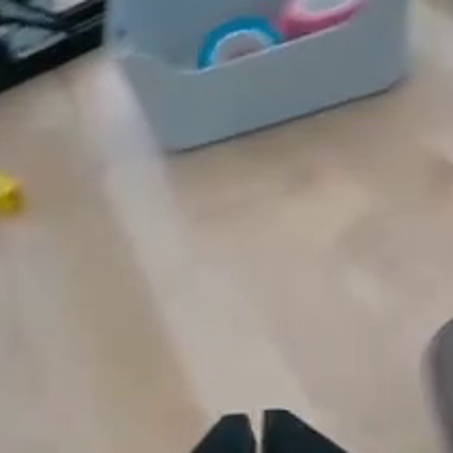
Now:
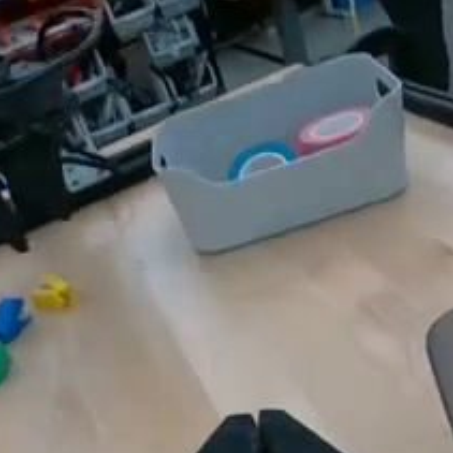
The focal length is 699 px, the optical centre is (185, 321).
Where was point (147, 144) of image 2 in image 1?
[105, 0]
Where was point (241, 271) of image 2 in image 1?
[213, 177]
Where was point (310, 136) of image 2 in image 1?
[297, 10]
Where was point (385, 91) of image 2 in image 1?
out of view
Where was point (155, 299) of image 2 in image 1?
[115, 208]
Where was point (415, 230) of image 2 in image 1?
[414, 137]
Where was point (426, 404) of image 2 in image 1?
[416, 373]
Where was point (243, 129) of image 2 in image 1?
out of view
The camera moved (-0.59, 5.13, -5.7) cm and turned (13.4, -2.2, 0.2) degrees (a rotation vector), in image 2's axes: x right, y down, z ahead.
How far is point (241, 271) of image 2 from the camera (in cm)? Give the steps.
Same point in image 1: (213, 177)
Lens distortion: small
Corrected for the turn = (213, 177) rotated by (-13.4, 2.2, -0.2) degrees = (239, 342)
Parallax in y = 342 − 271 = 71 px
Pixels from centre = 342 − 321 = 21 px
Depth = (focal length × move down − pixels from centre × move ahead) ÷ parallax = (699 × 5.13 − 21 × (-5.7)) ÷ 71 = (3585.87 − (-119.7)) ÷ 71 = 3705.57 ÷ 71 = 52.2 cm
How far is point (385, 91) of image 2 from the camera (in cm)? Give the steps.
Same point in image 1: out of view, so can't triangulate
Depth ≈ 56.0 cm
